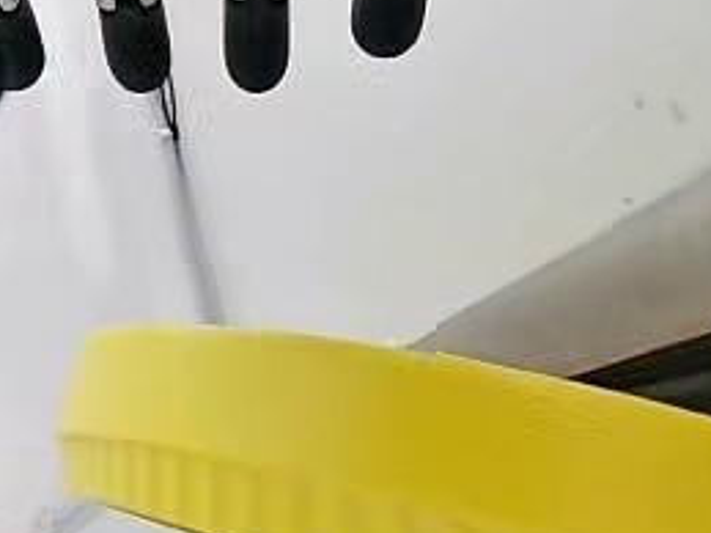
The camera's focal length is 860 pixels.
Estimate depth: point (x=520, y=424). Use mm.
Point (x=520, y=424) sits about 133 millimeters away.
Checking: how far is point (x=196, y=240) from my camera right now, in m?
0.533 meters, roughly.
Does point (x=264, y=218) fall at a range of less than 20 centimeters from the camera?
no
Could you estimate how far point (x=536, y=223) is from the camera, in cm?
The depth is 25.4 centimeters.
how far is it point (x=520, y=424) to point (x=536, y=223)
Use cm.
12.9 centimeters or so.
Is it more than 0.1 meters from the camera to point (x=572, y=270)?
yes
